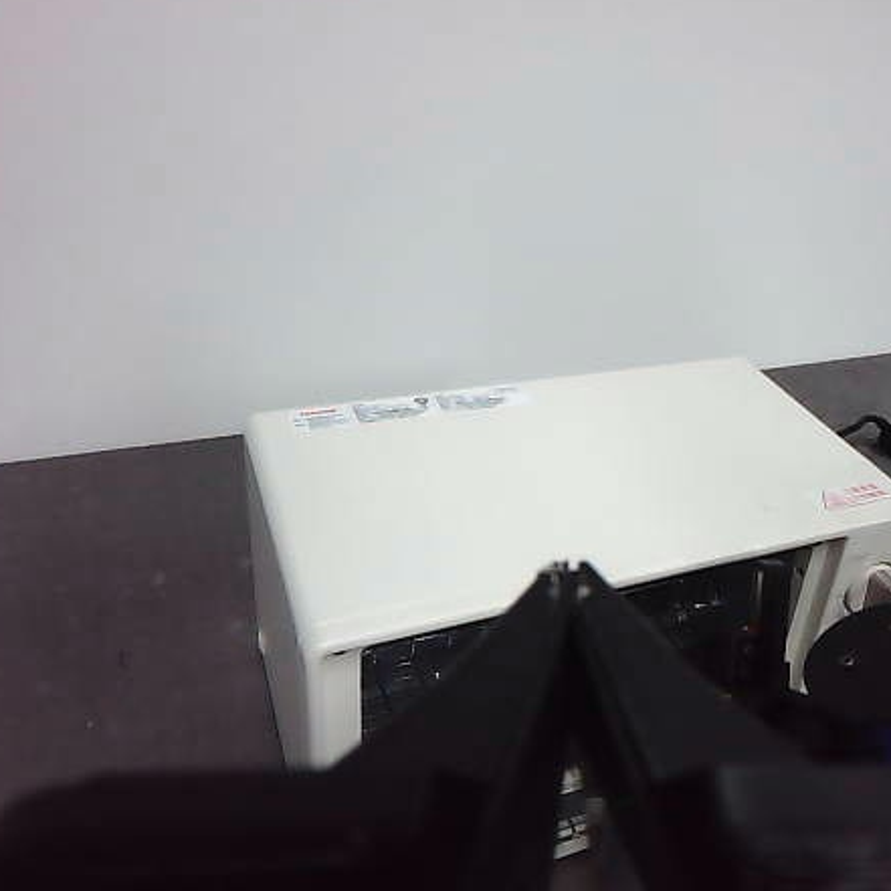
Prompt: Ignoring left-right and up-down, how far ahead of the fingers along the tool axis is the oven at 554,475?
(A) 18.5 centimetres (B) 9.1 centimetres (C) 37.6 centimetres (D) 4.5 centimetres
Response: C

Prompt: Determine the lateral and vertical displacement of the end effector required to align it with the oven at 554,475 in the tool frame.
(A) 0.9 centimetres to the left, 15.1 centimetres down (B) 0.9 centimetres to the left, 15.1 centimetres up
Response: A

